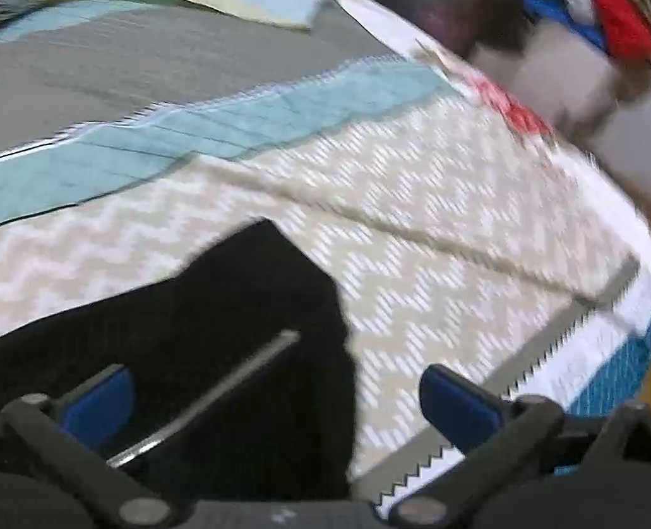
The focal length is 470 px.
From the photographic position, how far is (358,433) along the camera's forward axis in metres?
0.258

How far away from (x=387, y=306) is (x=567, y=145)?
0.390 m

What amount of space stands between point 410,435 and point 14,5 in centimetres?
62.4

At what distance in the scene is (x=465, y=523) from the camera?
0.061m

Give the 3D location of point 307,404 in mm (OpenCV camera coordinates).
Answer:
(-10, 80, 259)

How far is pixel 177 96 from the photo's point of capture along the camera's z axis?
0.405m

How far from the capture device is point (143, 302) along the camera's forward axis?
0.272 metres

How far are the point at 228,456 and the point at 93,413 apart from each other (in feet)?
0.448

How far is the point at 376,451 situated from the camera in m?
0.254

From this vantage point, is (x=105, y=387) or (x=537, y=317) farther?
(x=537, y=317)

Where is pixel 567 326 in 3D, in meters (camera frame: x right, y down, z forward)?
(0.197, 0.050, 0.344)

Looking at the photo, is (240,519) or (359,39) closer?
(240,519)

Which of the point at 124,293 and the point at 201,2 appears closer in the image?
the point at 124,293

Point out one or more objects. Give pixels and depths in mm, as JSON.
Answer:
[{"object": "silver zipper", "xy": [207, 398], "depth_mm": 243}, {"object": "bed", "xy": [429, 231], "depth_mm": 359}, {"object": "pants", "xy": [207, 331], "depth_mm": 270}]

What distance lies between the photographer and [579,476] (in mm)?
65

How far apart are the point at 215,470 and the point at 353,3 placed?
0.638 meters

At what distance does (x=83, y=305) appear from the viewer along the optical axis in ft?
0.857

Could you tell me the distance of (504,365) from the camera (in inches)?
12.14
